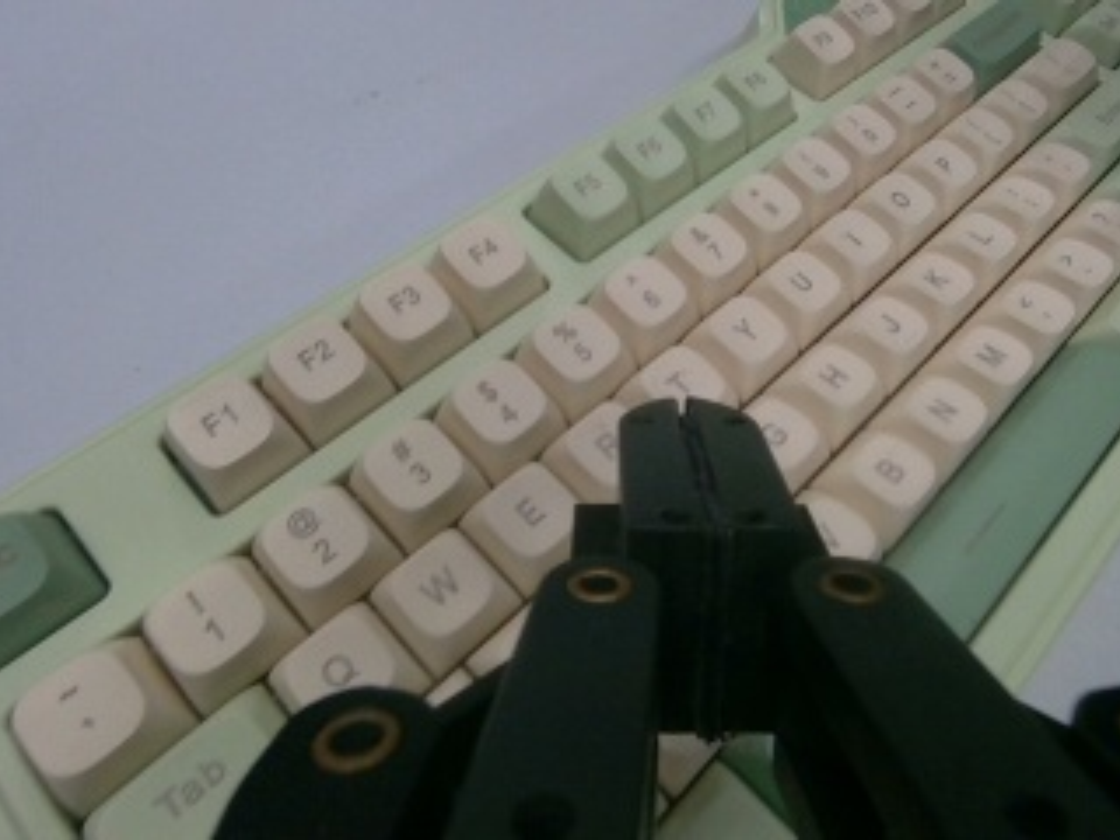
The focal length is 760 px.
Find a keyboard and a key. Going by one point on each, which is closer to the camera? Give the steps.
Keyboard: at (925, 239), depth ~ 17.7 cm
Key: at (103, 712), depth ~ 10.5 cm
Depths: 10.5 < 17.7
Closer: key
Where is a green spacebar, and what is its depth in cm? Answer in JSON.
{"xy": [960, 554], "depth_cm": 13.0}
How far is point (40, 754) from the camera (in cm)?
10.1
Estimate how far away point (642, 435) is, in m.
0.089
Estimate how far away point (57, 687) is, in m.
0.105
